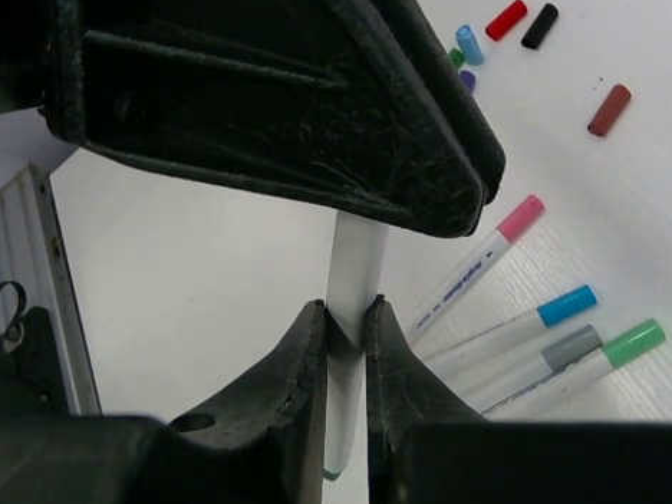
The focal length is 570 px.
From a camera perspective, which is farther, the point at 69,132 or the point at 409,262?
the point at 409,262

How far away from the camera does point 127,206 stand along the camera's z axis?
52.1 cm

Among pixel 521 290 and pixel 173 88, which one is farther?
pixel 521 290

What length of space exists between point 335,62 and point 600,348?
24.2 centimetres

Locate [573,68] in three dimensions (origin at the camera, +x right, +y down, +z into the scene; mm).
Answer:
(152, -117, 350)

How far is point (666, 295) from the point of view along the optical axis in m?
0.281

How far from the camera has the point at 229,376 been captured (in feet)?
1.307

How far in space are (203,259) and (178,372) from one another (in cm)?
8.8

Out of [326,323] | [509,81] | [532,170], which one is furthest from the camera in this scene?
[509,81]

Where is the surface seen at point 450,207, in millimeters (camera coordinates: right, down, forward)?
(22, -9, 108)

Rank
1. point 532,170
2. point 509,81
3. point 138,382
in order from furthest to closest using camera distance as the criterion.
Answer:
point 138,382 → point 509,81 → point 532,170

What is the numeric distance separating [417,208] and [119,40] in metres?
0.064

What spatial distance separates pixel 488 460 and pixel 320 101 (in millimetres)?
85

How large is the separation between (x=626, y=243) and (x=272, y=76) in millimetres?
259

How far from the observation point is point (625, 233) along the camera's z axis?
0.986ft

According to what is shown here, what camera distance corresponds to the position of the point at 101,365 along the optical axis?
464mm

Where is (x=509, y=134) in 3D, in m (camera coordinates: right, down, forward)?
(0.111, -0.076, 0.357)

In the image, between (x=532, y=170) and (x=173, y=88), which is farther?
(x=532, y=170)

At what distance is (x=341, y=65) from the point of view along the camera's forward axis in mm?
102

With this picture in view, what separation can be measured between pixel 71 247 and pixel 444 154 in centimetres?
50.9

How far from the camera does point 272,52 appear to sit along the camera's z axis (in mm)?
106

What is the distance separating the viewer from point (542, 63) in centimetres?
36.2

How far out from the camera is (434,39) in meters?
0.120
